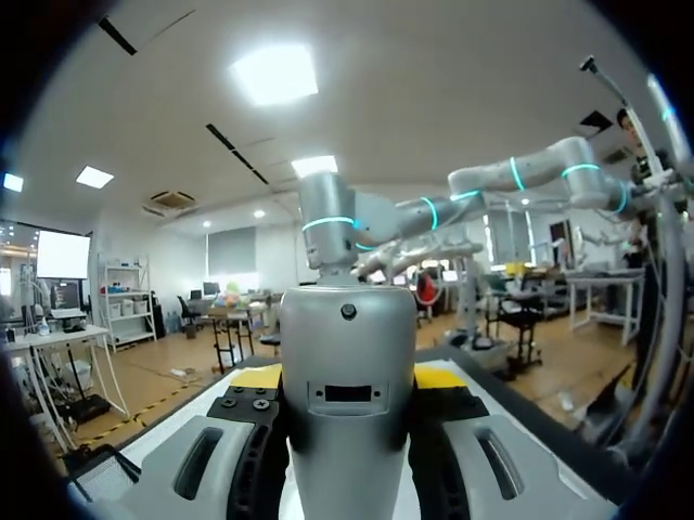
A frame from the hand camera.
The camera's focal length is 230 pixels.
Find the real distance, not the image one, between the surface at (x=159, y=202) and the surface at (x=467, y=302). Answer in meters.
4.91 m
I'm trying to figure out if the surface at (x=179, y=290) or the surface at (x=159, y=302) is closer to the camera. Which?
the surface at (x=159, y=302)
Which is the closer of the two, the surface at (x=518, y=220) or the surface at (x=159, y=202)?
the surface at (x=159, y=202)
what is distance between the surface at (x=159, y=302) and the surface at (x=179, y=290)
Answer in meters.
0.65 m
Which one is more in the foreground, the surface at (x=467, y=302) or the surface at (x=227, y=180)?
the surface at (x=467, y=302)
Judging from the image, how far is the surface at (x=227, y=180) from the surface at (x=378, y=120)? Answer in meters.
2.38 m
